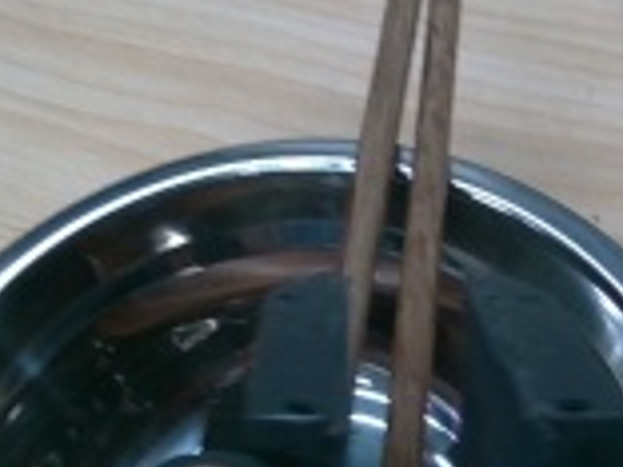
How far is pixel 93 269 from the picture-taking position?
159 mm

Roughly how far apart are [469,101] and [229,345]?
0.10 meters

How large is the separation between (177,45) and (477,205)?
14.9 cm

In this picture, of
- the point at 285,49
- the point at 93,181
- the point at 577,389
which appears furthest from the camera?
the point at 285,49

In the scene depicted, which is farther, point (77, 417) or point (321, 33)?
point (321, 33)

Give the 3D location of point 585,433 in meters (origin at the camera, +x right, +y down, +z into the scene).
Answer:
(0.023, 0.017, 0.073)

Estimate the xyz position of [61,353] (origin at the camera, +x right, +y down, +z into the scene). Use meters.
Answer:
(-0.046, 0.022, 0.158)

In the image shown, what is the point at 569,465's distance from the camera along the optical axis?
2.86 inches

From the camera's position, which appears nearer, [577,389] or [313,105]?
[577,389]

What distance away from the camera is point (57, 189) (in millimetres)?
235

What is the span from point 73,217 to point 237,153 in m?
0.03

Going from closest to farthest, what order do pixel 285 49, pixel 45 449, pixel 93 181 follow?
pixel 45 449 → pixel 93 181 → pixel 285 49

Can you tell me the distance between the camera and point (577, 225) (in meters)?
0.14

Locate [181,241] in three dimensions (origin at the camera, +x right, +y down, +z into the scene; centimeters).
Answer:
(-2.4, 0.2, 16.3)

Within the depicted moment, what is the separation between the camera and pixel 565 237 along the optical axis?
0.14 meters

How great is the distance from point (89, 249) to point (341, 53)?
4.76 inches

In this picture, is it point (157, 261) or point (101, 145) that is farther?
point (101, 145)

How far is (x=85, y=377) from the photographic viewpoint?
161 millimetres

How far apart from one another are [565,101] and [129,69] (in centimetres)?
12.6

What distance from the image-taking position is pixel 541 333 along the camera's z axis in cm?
8.8

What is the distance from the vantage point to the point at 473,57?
0.805 feet

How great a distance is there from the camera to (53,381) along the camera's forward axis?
157 mm

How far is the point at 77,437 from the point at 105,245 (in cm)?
3.6
